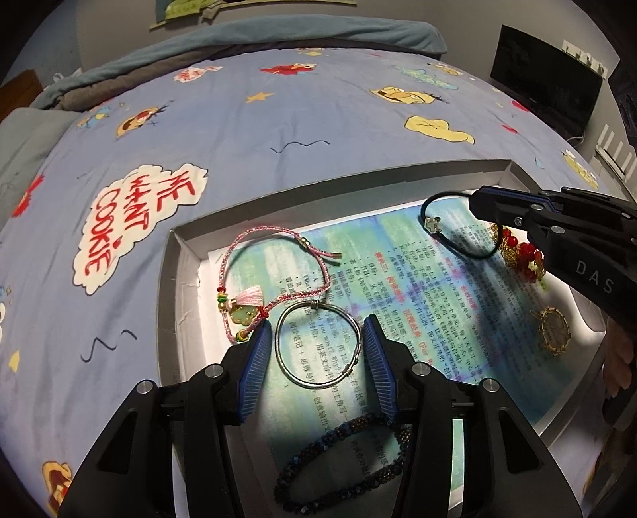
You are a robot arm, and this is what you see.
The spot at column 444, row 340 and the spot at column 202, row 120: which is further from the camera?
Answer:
the spot at column 202, row 120
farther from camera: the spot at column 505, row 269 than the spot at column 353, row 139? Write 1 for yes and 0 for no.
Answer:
0
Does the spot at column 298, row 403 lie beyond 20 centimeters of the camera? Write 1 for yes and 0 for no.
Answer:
0
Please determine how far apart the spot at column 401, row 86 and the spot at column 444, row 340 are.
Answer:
46.2 centimeters
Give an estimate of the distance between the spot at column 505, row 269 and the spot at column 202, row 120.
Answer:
38.4 centimeters
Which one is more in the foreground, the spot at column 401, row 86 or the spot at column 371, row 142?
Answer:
the spot at column 371, row 142
